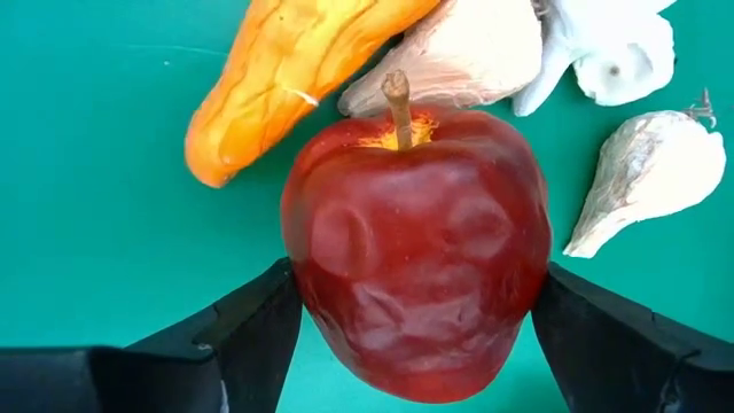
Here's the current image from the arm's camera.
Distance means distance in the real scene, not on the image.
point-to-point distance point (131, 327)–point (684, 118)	250 mm
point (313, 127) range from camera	147 mm
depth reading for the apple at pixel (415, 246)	75 mm
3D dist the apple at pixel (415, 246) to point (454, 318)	19 mm
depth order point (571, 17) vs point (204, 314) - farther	Point (571, 17)
